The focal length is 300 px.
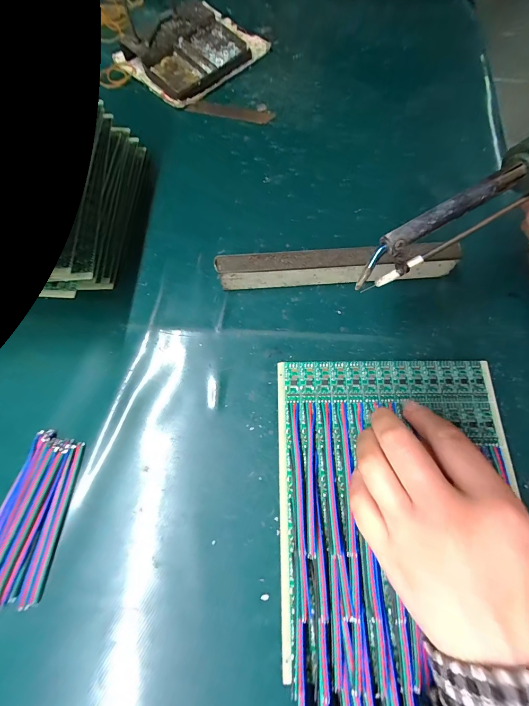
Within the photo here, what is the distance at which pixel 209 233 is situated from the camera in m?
0.285

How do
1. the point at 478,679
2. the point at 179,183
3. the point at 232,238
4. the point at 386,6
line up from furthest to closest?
the point at 386,6, the point at 179,183, the point at 232,238, the point at 478,679

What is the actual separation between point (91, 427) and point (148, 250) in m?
0.160

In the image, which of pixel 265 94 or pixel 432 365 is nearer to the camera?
pixel 432 365

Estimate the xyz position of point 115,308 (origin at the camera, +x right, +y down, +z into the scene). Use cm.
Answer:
(-12.7, -3.8, 25.8)

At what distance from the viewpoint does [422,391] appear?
0.225m

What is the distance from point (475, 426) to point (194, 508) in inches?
8.37

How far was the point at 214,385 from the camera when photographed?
23.7cm

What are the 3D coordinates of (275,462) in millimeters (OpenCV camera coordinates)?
(9, 80, 218)

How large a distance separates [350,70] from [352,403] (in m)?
0.394

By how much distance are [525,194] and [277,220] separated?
0.186 m

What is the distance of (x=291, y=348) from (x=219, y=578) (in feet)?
0.545

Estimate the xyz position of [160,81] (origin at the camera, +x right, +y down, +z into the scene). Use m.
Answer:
(-0.113, -0.298, 0.323)

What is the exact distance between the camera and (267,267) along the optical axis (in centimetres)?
23.6

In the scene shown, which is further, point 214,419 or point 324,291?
point 324,291

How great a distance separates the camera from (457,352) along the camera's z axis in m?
0.238

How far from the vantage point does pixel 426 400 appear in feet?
0.735

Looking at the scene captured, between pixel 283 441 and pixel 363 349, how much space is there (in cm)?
9.9

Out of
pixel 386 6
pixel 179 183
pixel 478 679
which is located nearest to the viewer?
pixel 478 679

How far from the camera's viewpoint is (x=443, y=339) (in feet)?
0.795

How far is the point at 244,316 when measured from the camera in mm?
255

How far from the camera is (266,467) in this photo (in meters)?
0.218

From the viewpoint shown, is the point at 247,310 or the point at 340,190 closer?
the point at 247,310
